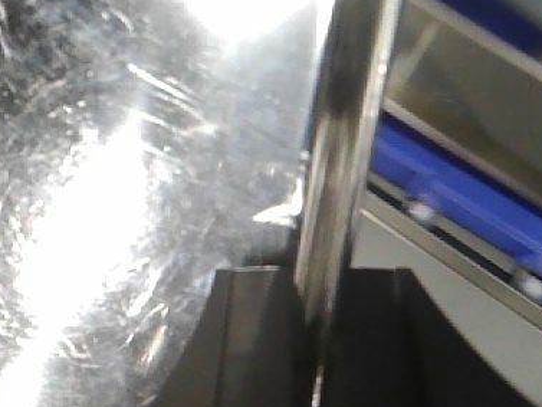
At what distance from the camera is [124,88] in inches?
5.62

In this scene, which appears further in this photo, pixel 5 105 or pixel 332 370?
pixel 5 105

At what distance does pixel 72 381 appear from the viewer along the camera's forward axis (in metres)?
0.169

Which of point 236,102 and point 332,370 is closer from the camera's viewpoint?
point 332,370

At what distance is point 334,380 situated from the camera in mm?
89

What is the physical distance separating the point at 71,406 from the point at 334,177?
0.085 meters

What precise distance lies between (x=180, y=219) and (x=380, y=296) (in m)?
0.059

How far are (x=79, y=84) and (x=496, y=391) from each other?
0.327 feet

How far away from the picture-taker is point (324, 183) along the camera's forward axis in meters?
0.136

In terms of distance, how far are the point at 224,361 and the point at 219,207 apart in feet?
0.202

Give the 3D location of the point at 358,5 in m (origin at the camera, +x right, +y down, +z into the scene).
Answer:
(0.017, -0.038, 0.133)

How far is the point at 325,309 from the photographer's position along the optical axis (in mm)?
105

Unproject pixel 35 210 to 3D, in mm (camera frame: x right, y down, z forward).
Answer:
(-49, 1, 154)

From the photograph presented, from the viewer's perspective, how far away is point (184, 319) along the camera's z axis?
0.161 metres

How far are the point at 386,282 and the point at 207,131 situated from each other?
0.054m

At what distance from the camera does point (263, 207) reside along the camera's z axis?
0.487 ft

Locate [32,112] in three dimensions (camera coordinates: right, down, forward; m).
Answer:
(-0.048, -0.019, 0.147)

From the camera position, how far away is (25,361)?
0.168 metres

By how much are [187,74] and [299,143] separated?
26 millimetres

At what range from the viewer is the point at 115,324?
0.162 meters

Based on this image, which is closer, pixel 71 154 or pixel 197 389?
pixel 197 389
